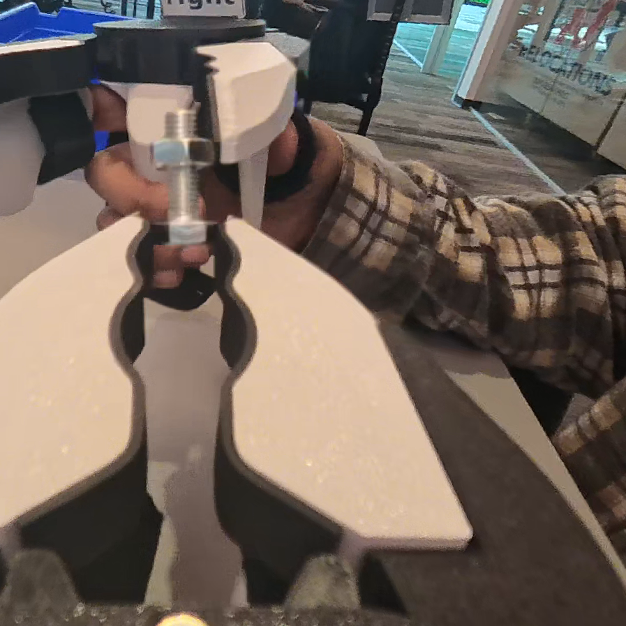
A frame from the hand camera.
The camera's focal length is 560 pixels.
Point (x=610, y=82) sits deeper in the scene than point (x=147, y=595), by 309.3 cm.
The hex nut at (x=182, y=153) sits 10.9 cm from the camera.
The camera sees point (x=313, y=431) at a depth of 7.9 cm.
